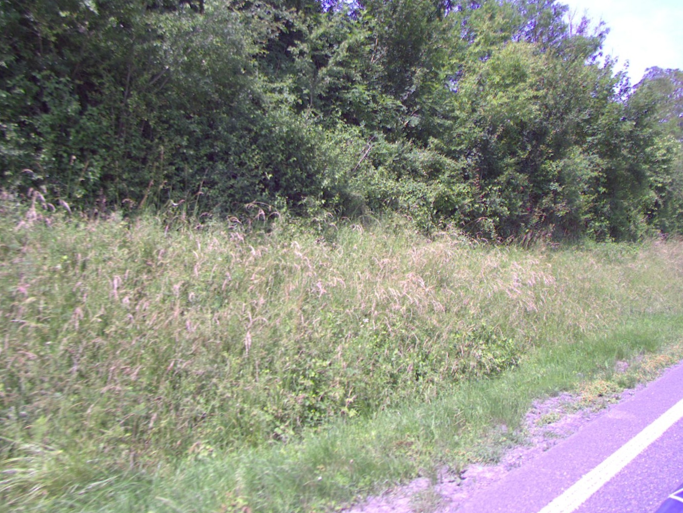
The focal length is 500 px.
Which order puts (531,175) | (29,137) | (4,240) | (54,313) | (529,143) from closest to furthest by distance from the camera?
(54,313)
(4,240)
(29,137)
(529,143)
(531,175)

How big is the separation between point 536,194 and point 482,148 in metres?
4.04

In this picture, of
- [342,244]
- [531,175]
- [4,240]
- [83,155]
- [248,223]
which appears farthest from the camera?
[531,175]

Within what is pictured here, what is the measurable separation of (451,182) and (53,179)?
8.85 meters

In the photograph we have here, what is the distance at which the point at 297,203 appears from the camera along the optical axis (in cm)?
926

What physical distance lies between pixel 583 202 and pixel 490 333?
424 inches

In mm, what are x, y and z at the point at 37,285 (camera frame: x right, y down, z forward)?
(-2976, 273, 4564)

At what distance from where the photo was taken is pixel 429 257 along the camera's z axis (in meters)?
8.84

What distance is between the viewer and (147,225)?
5.84 metres

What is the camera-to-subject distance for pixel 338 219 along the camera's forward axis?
372 inches

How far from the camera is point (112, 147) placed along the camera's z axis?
20.7 ft

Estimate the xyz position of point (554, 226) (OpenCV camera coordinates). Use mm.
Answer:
(6457, -902, 15957)

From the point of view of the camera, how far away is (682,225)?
2975 cm

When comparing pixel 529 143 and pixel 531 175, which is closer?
pixel 529 143

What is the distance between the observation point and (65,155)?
579 cm

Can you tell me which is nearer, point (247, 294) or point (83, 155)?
point (247, 294)

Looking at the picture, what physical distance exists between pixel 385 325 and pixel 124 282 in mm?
3513

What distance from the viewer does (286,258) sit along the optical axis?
703 cm

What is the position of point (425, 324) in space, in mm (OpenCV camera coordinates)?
(1163, 918, 7120)

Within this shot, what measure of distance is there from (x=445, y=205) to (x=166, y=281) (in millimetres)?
8106

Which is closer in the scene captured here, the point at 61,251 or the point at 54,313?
the point at 54,313

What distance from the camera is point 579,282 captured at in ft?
41.2

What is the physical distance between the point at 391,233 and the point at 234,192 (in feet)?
12.2
